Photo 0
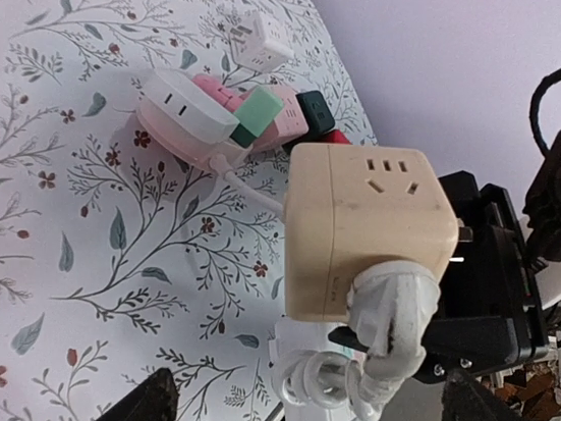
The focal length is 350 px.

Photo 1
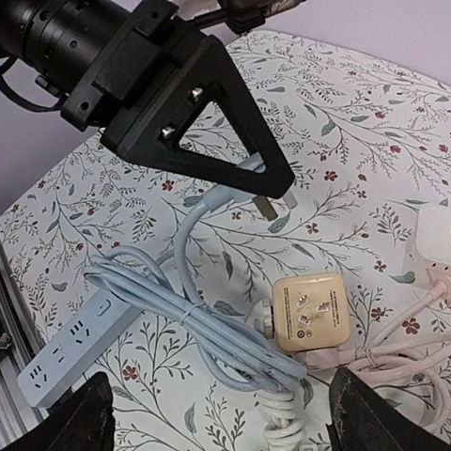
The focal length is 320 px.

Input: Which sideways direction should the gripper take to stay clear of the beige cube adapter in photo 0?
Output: left
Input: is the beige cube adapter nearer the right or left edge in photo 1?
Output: right
